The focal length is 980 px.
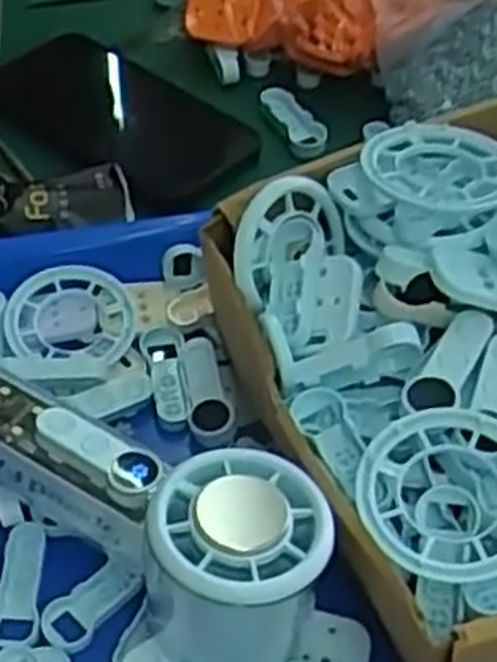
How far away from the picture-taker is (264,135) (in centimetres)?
50.2

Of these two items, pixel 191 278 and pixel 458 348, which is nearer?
pixel 458 348

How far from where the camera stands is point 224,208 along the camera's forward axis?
0.38 m

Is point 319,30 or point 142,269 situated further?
point 319,30

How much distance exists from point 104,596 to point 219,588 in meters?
0.08

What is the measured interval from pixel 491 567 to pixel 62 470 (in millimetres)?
143

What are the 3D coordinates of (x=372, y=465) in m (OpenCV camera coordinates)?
(0.039, 0.044, 0.317)

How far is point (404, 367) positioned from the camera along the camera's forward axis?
1.160 ft

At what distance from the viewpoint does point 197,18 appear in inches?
21.13

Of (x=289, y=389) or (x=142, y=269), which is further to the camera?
(x=142, y=269)

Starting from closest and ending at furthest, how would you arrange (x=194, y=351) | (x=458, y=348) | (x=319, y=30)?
(x=458, y=348) → (x=194, y=351) → (x=319, y=30)

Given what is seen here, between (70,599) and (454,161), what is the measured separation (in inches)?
8.59

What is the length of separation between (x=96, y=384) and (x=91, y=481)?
7.9 cm

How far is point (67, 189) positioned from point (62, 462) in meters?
0.17

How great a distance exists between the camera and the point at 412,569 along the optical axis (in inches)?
11.83

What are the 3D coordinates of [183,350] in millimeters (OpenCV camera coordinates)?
(-28, 9, 421)

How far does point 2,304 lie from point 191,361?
8.8cm

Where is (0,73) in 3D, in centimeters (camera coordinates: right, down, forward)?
(-13.5, -13.9, 53.3)

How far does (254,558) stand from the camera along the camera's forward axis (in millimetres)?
291

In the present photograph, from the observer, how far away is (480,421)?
0.32 metres

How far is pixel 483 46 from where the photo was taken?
519mm

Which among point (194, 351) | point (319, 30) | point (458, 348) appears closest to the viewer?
point (458, 348)

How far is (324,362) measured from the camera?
35.0 centimetres
